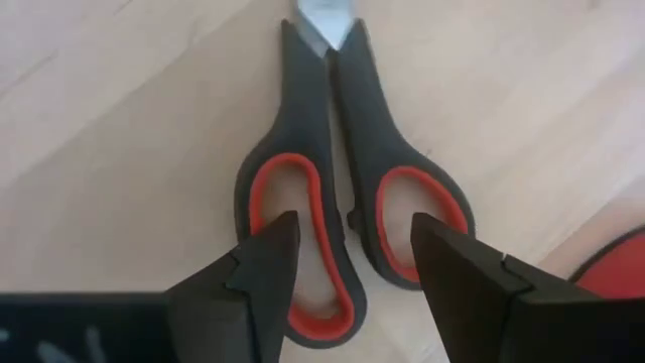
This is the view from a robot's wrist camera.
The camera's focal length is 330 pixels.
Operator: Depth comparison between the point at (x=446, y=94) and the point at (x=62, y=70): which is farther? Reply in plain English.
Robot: The point at (x=446, y=94) is the farther one.
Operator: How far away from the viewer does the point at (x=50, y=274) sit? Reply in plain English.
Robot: Looks like 0.088 meters.
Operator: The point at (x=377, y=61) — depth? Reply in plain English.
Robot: The camera is 0.098 meters from the point at (x=377, y=61).
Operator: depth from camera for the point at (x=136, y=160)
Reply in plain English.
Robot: Roughly 0.088 meters.
